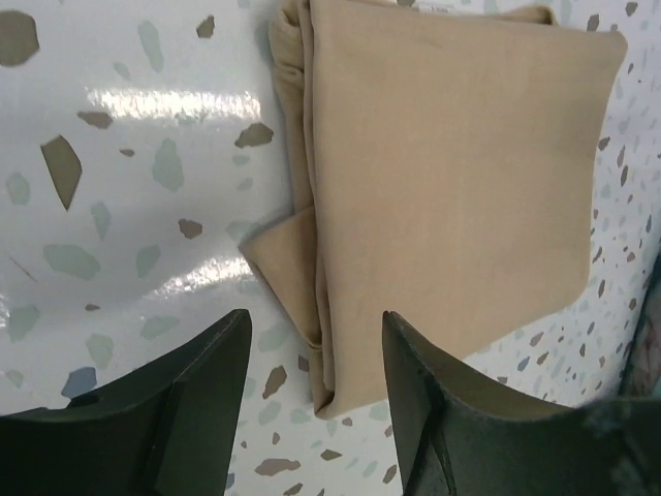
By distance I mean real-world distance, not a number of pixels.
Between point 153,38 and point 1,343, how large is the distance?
0.133 m

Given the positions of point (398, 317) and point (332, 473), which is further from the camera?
point (332, 473)

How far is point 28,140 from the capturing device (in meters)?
0.144

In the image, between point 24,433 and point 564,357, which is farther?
point 564,357

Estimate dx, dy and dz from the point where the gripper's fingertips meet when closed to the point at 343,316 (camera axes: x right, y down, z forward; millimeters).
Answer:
(11, 8, 50)

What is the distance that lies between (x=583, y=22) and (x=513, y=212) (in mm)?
164

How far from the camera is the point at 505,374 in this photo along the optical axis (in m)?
0.364

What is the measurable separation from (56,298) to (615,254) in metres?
0.487

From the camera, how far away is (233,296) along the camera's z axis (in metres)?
0.202

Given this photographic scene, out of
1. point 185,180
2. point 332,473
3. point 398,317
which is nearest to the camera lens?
point 398,317

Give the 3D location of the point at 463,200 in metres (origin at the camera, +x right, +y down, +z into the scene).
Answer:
(0.074, -0.030, 0.237)

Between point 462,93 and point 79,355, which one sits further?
point 462,93

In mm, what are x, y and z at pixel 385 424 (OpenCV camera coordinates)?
(35, 125, 290)

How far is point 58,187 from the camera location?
0.500ft

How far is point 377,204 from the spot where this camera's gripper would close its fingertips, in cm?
7.5

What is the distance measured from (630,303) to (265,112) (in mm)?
501

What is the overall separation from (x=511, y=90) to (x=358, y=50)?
0.368 ft

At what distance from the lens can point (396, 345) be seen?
11.4cm

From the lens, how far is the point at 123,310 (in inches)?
6.92

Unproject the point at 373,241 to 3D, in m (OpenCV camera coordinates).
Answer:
(0.018, -0.005, 0.202)

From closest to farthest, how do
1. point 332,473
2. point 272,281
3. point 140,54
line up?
point 140,54
point 272,281
point 332,473

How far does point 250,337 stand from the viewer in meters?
0.145

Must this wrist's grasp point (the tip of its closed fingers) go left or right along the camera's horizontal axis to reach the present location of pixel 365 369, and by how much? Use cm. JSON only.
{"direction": "right", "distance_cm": 2.3}

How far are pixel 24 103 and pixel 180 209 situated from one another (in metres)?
0.065

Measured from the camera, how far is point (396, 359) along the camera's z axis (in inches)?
4.48

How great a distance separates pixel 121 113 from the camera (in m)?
0.157

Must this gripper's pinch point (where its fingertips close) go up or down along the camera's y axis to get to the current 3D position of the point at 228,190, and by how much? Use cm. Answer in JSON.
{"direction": "up", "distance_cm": 5.3}
